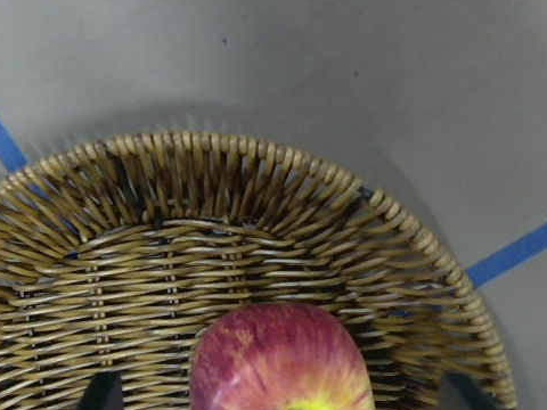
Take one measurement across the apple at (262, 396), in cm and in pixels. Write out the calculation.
True size: about 6.7 cm
Endpoints: (189, 396), (372, 396)
Size in pixels = 372 - 189 = 183 px
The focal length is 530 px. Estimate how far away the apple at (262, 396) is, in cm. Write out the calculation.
Distance from the camera = focal length * true size / size in pixels = 530 * 6.7 / 183 = 19.4 cm
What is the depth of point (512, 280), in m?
0.241
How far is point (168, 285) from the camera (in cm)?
23.2
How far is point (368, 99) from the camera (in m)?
0.226
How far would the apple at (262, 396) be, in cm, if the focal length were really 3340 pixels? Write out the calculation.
Distance from the camera = focal length * true size / size in pixels = 3340 * 6.7 / 183 = 122.3 cm
